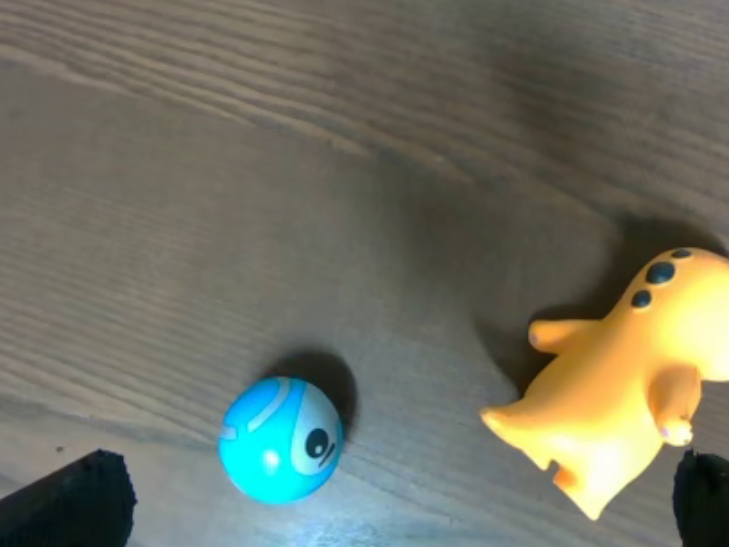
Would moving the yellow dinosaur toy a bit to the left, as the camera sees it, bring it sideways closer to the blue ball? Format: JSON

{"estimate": "yes"}

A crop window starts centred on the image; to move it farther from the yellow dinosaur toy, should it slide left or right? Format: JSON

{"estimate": "left"}

